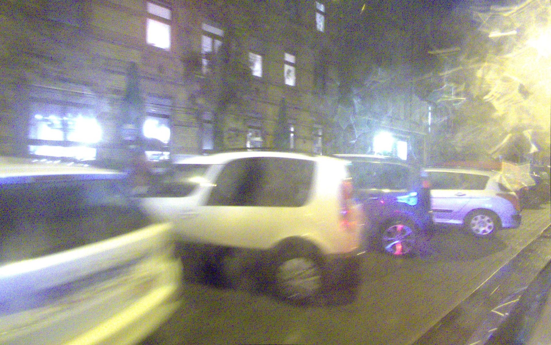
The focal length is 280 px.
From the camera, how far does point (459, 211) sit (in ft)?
21.3

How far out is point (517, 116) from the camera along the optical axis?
2011 inches

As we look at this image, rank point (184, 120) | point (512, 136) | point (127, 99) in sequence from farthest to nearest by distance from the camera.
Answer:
point (512, 136) > point (184, 120) > point (127, 99)

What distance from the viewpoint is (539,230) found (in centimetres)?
731

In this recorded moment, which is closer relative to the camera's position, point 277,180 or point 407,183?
point 277,180

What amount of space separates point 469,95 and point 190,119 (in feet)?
117

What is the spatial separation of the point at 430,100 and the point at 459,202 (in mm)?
24032

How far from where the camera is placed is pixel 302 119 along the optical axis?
53.2ft

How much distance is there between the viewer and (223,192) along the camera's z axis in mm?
3338

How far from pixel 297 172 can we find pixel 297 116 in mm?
13081

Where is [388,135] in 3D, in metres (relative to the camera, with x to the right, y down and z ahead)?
(9.24, -2.55, 22.55)

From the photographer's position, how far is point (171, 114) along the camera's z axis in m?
11.6

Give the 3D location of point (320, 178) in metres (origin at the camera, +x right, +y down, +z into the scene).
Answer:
(0.53, 0.10, 3.16)

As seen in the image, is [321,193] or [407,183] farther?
[407,183]

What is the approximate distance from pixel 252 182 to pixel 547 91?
59709mm

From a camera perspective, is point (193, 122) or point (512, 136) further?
point (512, 136)

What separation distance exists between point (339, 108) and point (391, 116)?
11.2 metres

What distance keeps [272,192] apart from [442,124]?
91.4ft

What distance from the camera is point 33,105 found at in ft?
29.1

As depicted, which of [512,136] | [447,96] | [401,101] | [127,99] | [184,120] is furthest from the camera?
[512,136]

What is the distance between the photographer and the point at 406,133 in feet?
78.8

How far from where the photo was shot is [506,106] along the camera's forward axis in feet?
153

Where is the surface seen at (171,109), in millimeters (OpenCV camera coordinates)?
(-4090, -2336, 11601)
